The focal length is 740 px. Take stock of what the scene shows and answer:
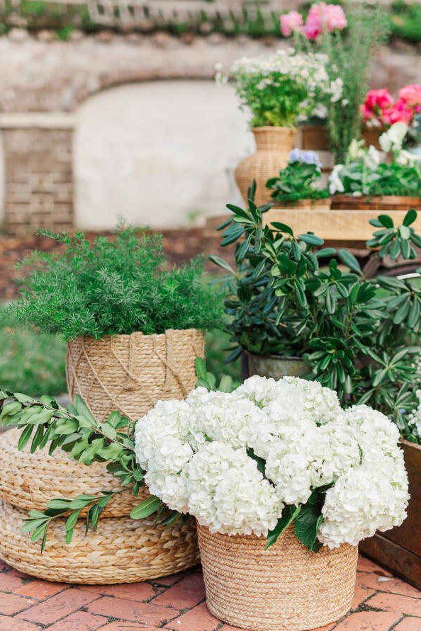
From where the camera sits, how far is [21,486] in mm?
2467

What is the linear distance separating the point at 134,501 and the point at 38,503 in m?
0.32

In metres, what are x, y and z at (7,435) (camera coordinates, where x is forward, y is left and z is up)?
(2.78, 0.77, -0.46)

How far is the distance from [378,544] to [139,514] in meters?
0.93

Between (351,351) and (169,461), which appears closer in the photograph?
(169,461)

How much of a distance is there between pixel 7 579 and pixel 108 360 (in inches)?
33.0

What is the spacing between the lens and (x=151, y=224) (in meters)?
10.9

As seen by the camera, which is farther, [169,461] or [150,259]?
[150,259]

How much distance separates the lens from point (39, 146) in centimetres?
1054

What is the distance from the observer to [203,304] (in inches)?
107

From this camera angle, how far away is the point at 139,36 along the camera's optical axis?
10.6 meters

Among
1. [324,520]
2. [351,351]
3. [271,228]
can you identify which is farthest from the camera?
[271,228]

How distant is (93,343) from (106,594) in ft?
2.75

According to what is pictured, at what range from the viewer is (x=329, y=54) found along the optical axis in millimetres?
3824

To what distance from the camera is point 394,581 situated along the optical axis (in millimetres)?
2516

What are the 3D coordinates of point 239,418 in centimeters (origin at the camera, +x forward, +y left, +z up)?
(212, -8, -30)

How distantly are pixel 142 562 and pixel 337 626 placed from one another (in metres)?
0.67

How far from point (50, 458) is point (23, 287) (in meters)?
0.63

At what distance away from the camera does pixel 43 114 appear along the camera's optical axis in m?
10.5

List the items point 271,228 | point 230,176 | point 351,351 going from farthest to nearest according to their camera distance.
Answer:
point 230,176
point 271,228
point 351,351

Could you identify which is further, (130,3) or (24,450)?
(130,3)

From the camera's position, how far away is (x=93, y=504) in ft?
7.96

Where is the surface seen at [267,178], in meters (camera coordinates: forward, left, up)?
(3.40, -0.26, 0.63)
